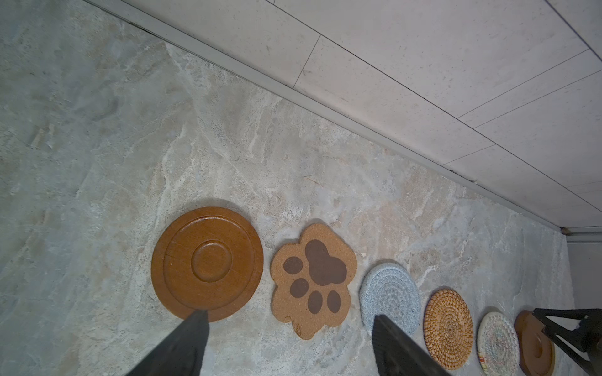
Input: Would pushing the brown disc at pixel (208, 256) toward the gripper mean moving it leftward in the camera's view?
Output: no
Input: Is the horizontal gap from the brown disc to the right edge bigger than half the image width?
Output: yes
